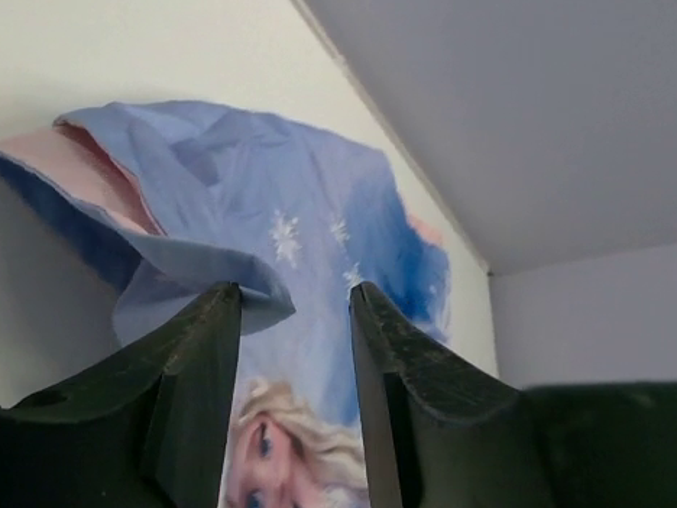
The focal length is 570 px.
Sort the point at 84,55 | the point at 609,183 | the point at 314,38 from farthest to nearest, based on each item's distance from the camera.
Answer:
the point at 609,183 → the point at 314,38 → the point at 84,55

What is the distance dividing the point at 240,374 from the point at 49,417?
27.2 centimetres

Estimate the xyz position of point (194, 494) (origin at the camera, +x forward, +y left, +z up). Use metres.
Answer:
(0.098, 0.025, -0.041)

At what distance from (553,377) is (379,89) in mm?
537

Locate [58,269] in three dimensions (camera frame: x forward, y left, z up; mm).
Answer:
(241, 122, -7)

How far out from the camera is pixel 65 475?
0.052m

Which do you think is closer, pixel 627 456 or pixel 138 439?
pixel 627 456

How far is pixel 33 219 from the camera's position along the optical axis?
0.773 ft

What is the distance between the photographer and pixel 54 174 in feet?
0.683

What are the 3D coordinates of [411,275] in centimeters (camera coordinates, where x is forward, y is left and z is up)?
(57.4, -7.3, -2.1)

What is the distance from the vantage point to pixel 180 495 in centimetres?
8.7

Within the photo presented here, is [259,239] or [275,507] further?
[259,239]

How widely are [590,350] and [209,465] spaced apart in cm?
89.4

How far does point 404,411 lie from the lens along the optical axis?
7.1cm

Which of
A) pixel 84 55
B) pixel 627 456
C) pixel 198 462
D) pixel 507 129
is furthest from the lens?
pixel 507 129

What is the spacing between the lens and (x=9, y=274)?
0.220m

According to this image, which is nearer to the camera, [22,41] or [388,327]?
[388,327]

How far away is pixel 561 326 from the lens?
93.3cm

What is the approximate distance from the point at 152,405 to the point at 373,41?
59.0 cm

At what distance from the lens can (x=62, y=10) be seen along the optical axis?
0.903ft

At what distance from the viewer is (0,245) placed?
22.0 centimetres

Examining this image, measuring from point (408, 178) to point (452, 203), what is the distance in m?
0.158

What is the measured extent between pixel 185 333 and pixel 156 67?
0.877 feet
